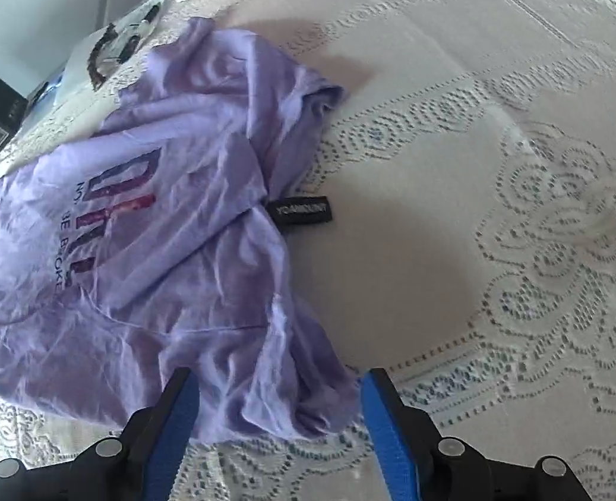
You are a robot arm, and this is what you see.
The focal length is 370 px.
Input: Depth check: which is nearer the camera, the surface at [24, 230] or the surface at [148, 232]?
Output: surface at [148, 232]
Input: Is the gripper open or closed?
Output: The gripper is open.
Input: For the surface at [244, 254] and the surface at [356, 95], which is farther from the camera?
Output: surface at [356, 95]
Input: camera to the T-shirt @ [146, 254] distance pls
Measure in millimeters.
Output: 212
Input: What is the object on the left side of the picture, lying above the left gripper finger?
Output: A crumpled purple garment.
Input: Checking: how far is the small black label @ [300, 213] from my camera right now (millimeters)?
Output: 188
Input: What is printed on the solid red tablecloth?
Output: The tablecloth is not red; it is a pale, lace-patterned cloth.
